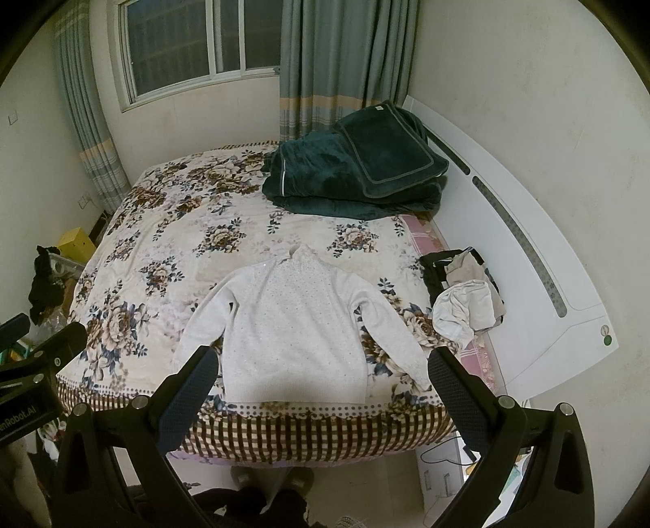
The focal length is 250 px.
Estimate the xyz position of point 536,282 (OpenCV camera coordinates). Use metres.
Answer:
(0.700, 0.028, 0.594)

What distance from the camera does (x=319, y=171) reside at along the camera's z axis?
3.457ft

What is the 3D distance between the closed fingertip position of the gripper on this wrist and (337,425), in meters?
0.618

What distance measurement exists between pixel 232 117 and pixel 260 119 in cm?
21.7

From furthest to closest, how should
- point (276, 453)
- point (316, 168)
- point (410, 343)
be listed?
point (316, 168) > point (410, 343) > point (276, 453)

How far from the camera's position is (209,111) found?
4.671 ft

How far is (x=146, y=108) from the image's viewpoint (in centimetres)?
123.1

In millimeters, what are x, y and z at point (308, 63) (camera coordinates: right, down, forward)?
(-92, -1369, 1195)

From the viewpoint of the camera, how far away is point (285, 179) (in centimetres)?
105.9

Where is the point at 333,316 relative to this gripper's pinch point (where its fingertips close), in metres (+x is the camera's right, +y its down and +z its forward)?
(0.033, 0.102, 0.688)

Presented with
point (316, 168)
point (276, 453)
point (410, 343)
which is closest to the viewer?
point (276, 453)

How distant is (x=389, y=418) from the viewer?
2.069 ft

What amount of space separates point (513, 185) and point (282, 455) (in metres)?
1.175

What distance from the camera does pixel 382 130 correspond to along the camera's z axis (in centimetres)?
106.0

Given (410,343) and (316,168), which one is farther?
(316,168)

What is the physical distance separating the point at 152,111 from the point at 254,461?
88.12 inches

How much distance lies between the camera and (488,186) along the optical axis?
80.9cm

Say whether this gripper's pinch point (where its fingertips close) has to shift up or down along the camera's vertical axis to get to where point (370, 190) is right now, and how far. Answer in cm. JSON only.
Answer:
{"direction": "up", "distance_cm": 39.6}

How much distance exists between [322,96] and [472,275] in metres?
1.501

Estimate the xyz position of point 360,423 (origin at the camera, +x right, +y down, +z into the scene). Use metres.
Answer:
(0.107, 0.426, 0.618)

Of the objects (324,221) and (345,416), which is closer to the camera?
(345,416)

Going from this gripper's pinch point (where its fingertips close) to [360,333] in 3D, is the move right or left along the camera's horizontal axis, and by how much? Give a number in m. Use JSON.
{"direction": "right", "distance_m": 0.122}

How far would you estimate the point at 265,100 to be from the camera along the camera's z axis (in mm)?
1454

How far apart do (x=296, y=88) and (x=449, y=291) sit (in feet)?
5.044

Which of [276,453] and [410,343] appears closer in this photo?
[276,453]

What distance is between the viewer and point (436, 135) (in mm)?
1112

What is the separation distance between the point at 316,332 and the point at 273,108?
5.314ft
